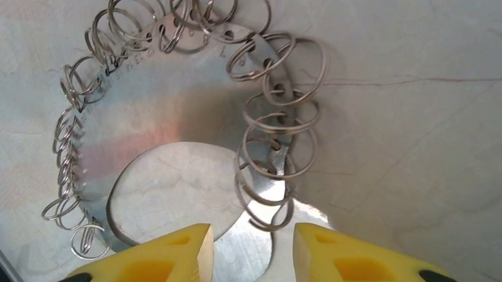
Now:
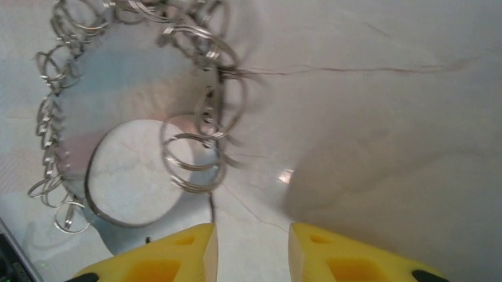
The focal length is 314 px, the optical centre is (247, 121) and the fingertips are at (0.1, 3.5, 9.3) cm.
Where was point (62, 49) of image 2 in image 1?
[86, 63]
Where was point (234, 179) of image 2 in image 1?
[309, 199]
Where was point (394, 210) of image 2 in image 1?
out of view
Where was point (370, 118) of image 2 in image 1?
[490, 131]
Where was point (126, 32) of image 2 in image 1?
[176, 49]
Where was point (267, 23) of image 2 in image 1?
[360, 31]
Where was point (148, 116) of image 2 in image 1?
[197, 139]
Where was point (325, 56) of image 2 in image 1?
[434, 66]
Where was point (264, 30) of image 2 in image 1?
[357, 39]
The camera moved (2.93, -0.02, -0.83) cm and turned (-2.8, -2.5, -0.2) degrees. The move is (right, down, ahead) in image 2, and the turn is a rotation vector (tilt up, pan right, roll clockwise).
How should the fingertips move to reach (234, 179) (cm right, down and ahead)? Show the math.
Match in image 1: (309, 199)
Lens distortion: small
Corrected for the turn = (309, 199) rotated by (2.8, 2.5, 0.2) degrees = (322, 184)
Shift in x = 322 - 234 = 88 px
Pixels from centre = 322 - 247 = 75 px
Depth = (focal length * move right - pixels from centre * move ahead) / shift = (314 * 2.93 - 75 * (-0.83)) / 88 = (920.02 - (-62.25)) / 88 = 982.27 / 88 = 11.2 cm
Right of the camera = (x - centre x) * depth / focal length = (234 - 247) * 11.2 / 314 = -0.5 cm
Down from the camera = (y - centre y) * depth / focal length = (179 - 121) * 11.2 / 314 = 2.1 cm
From the fingertips = (right, down, depth) - fingertips = (-0.5, 2.1, 11.2) - (0.1, 3.5, 9.3) = (-0.6, -1.4, 1.9) cm
Between the fingers? no
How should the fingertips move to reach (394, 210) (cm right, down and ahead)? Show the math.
Match in image 1: out of view, so can't triangulate
Estimated depth ≈ 7.8 cm
Right of the camera = (x - centre x) * depth / focal length = (394 - 247) * 7.8 / 314 = 3.7 cm
Down from the camera = (y - centre y) * depth / focal length = (210 - 121) * 7.8 / 314 = 2.2 cm
From the fingertips = (right, down, depth) - fingertips = (3.7, 2.2, 7.8) - (0.1, 3.5, 9.3) = (3.6, -1.3, -1.5) cm
Between the fingers? maybe
